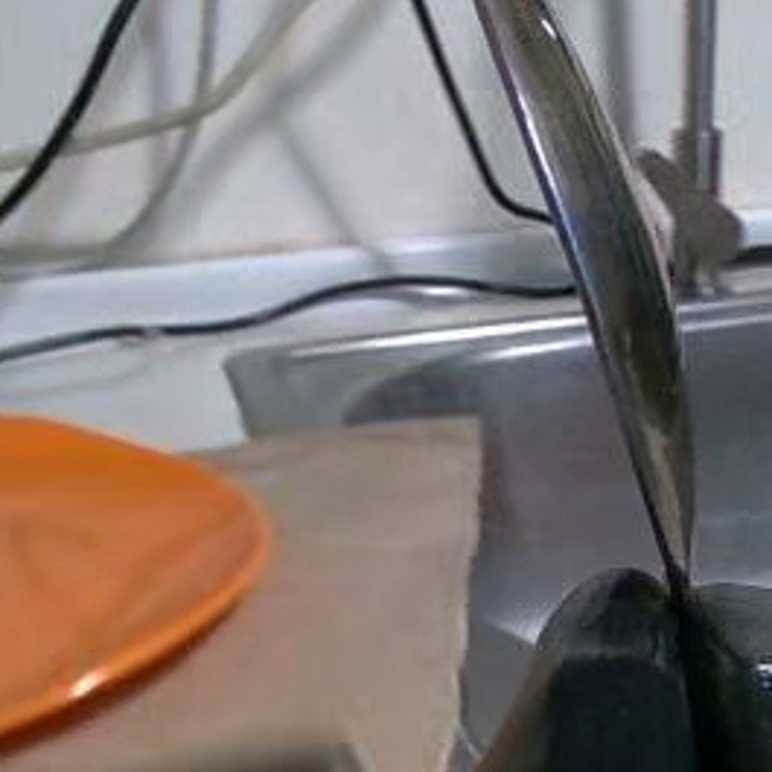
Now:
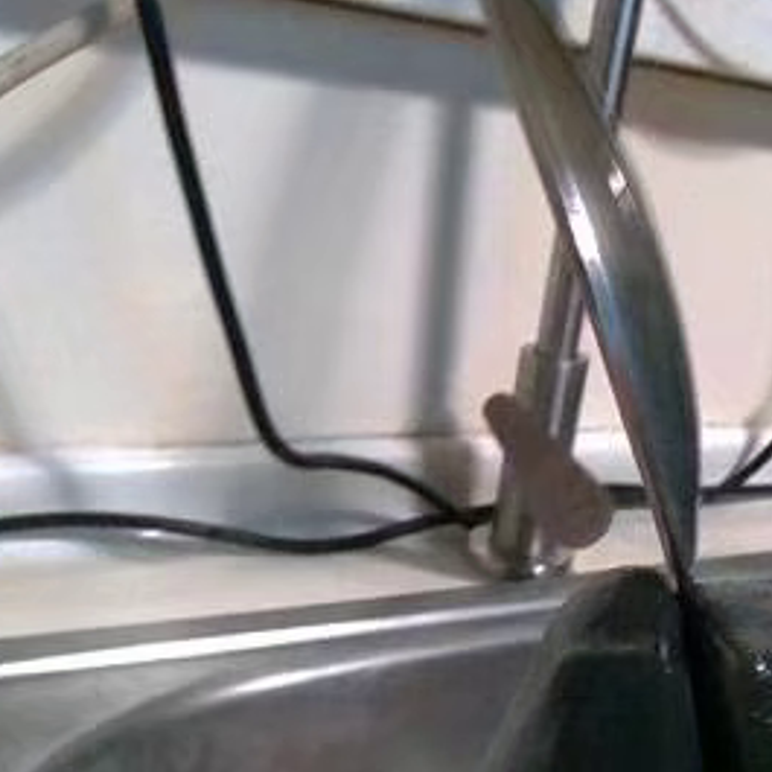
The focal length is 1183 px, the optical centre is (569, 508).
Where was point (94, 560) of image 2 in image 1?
[403, 309]
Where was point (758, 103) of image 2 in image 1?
out of view
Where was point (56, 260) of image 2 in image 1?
[363, 112]
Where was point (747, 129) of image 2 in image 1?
out of view
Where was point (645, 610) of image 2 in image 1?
on the gripper
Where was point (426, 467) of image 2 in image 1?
hidden
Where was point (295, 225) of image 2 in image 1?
hidden
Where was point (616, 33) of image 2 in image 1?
out of view
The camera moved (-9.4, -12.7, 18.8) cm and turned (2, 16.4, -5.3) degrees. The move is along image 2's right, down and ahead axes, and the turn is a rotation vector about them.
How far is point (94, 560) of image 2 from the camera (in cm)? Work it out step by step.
Match in image 1: (403, 309)
Lens distortion: small
Without the rotation = (403, 309) rotated by (-2, -16.4, 5.3) degrees = (55, 304)
Shift in y = 304 - 560 = -256 px
Pixels from centre = 304 - 508 = -204 px
Depth = (focal length * move down - pixels from centre * move ahead) / shift = (1183 * (-12.7) - (-204) * 18.8) / (-256) = (-15024.1 - (-3835.2)) / (-256) = -11188.9 / (-256) = 43.7 cm
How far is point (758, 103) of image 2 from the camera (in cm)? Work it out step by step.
Match in image 1: out of view, so can't triangulate
Depth by eye ≈ 54.8 cm
